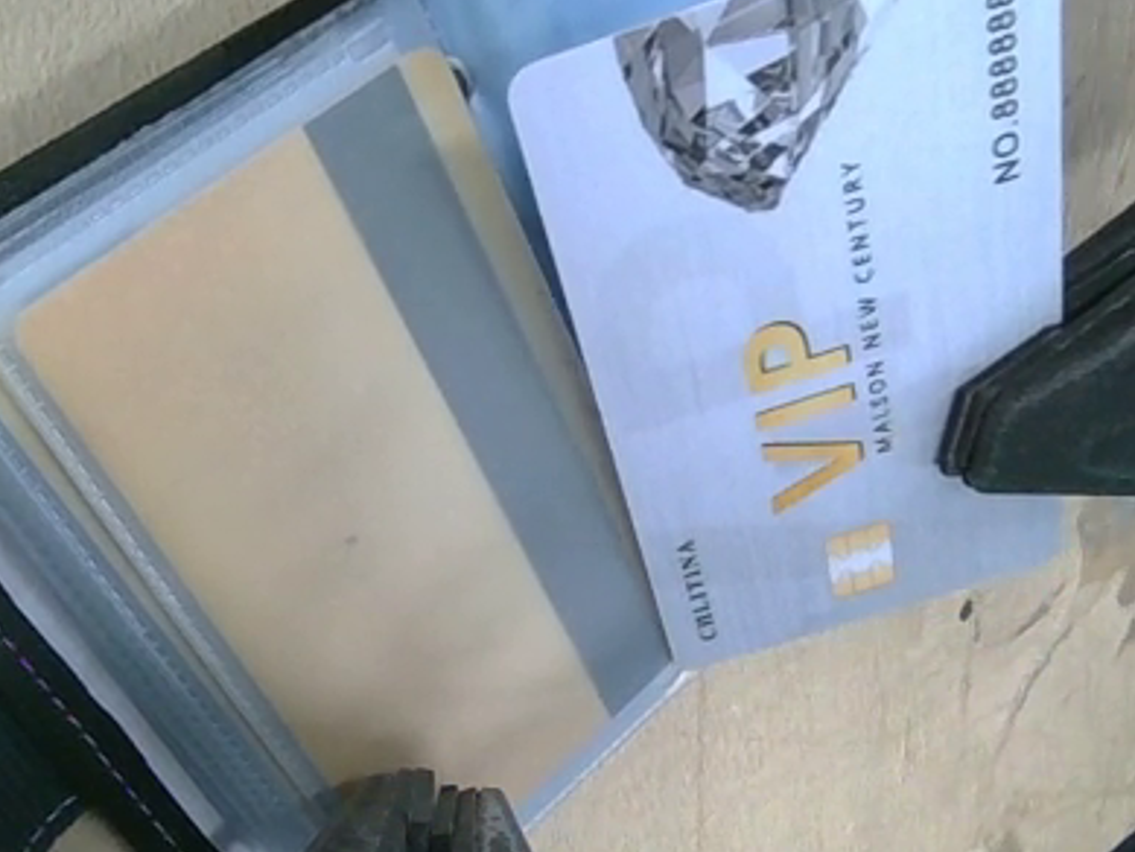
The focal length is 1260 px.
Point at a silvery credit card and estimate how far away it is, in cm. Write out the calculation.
Pixel: (795, 153)
Edges: (587, 362), (1059, 221)
Apparent span = sqrt((1059 - 587)^2 + (362 - 221)^2) = 493 px
Physical span ≈ 5.4 cm
Distance = focal length * physical span / apparent span = 1260 * 5.4 / 493 = 13.8 cm
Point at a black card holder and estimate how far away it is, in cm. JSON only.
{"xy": [30, 765], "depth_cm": 13.9}
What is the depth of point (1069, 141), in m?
0.22
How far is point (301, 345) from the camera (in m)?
0.13
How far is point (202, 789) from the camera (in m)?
0.14
